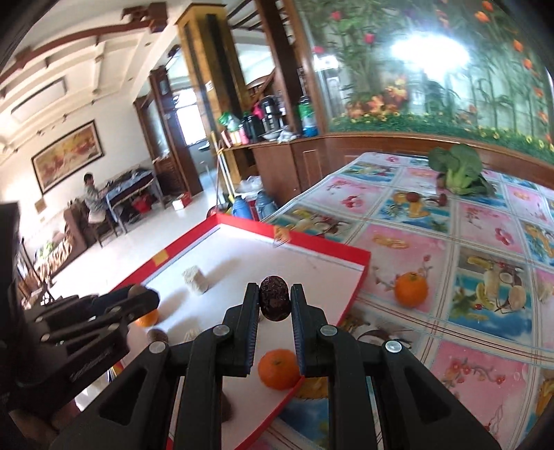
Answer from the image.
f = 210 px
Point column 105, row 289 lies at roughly 161.8 centimetres from the camera.
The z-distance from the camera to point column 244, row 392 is 13.3 centimetres.
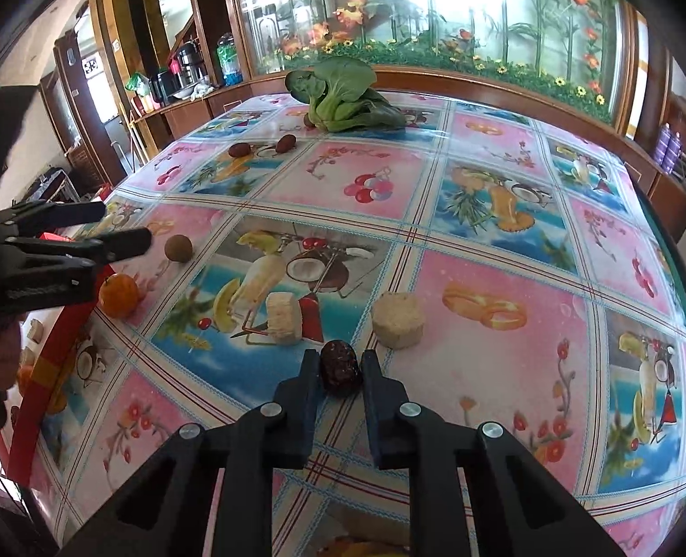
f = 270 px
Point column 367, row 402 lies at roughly 8.7 centimetres from the camera.
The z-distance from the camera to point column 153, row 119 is 134.1 centimetres.
